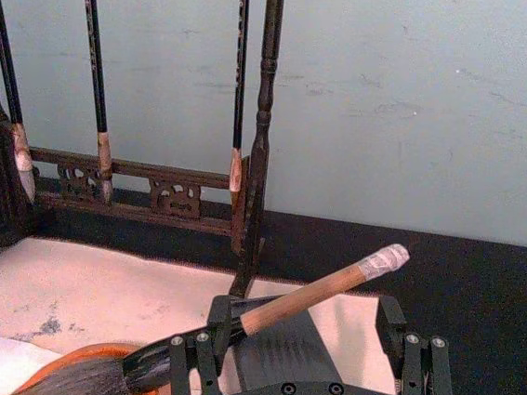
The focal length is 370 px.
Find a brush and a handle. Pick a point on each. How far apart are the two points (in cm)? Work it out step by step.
Brush: at (92, 387), depth ≈ 19.7 cm
Handle: at (389, 258), depth ≈ 23.5 cm
Offset in the image plane ≈ 18.3 cm
Depth offset = 23.5 − 19.7 = 3.8 cm
Distance = √(offset in the image plane² + depth offset²) = √(18.3² + 3.8²) = 18.7 cm
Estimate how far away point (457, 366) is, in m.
0.290
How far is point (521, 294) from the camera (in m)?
0.382
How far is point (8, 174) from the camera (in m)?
0.351
